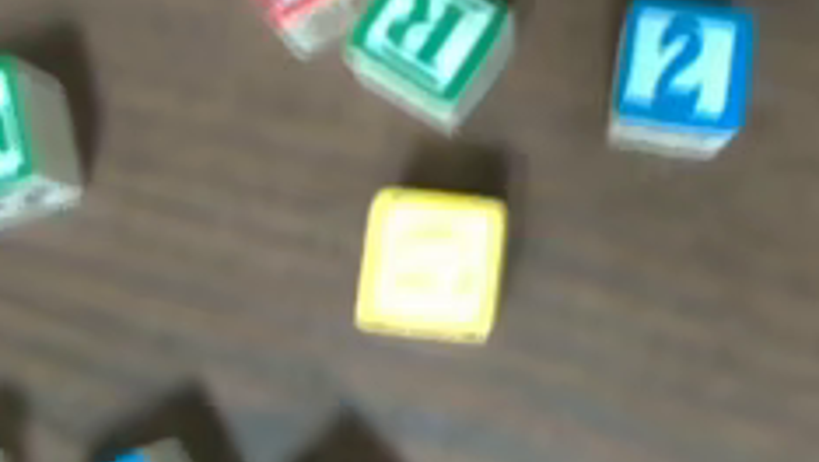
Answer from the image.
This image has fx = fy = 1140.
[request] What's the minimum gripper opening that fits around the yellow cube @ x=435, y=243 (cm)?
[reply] 3.0
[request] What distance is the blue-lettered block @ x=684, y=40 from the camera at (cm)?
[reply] 26.8
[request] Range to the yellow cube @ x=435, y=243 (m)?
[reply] 0.257
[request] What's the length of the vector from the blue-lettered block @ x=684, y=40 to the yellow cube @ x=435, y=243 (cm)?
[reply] 7.4
